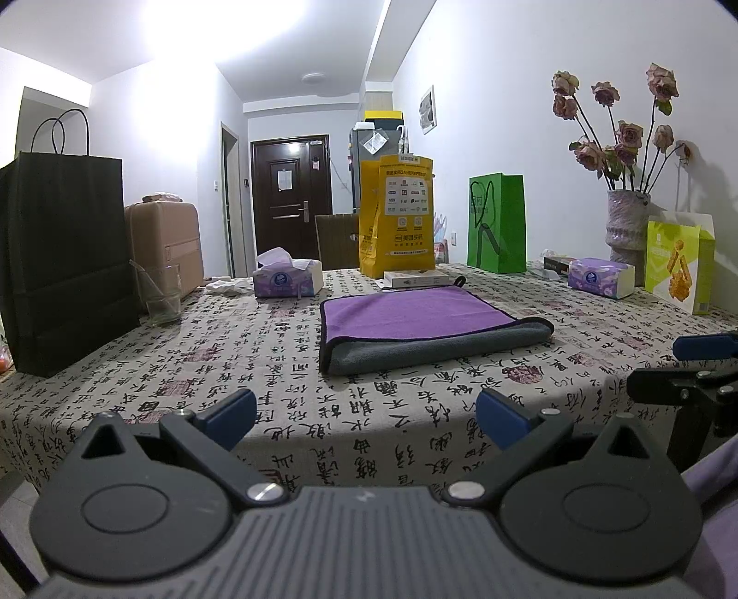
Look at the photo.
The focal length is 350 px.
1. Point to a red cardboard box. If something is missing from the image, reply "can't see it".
can't see it
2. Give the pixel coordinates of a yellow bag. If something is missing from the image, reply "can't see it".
(396,221)
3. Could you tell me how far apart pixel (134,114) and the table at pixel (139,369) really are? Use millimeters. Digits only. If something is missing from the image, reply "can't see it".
3347
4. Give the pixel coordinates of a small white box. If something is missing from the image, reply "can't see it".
(414,278)
